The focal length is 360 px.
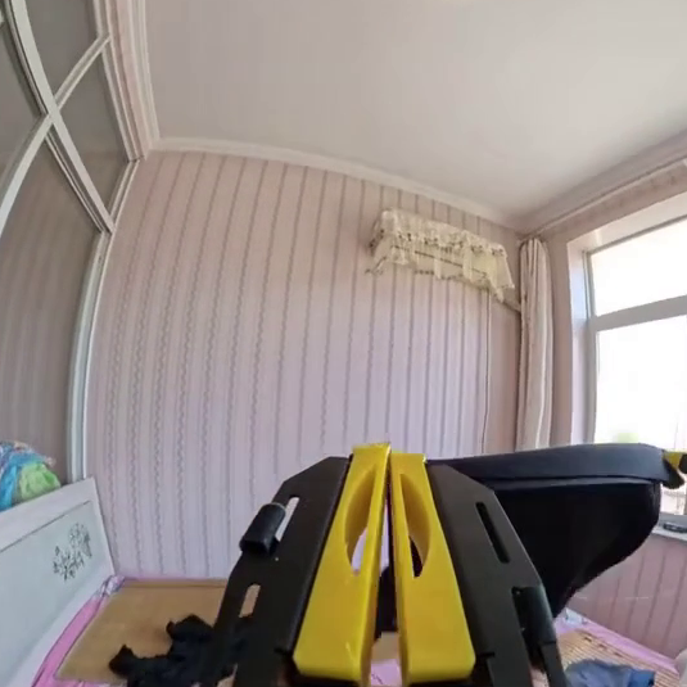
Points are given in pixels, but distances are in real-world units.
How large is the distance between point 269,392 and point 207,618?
4.126 ft

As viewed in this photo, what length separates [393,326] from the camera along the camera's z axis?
2.428 metres

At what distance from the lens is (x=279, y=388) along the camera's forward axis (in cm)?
212.2

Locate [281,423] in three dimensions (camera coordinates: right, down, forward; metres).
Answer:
(-0.369, 0.452, 2.082)

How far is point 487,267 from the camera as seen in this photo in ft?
8.958

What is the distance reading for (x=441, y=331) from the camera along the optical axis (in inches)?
99.95

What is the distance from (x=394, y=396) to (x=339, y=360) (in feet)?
1.427

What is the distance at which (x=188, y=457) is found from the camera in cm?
189.4

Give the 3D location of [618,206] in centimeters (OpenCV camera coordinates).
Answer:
(192.0, -115.9, 213.4)

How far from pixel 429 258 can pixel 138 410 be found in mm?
2127

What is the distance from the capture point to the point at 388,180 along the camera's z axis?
104.79 inches

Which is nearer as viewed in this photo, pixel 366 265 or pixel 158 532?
pixel 158 532

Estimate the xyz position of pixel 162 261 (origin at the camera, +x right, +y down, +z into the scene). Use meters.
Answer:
(-1.078, -0.535, 2.069)

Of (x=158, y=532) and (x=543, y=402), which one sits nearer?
(x=158, y=532)

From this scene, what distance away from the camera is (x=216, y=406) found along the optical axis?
1.997m

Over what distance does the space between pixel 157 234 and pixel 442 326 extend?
197.7 cm

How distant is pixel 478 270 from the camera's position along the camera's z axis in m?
2.704

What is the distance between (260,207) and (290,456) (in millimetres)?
1586

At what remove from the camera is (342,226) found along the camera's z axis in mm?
2472

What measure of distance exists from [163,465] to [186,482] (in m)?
0.163
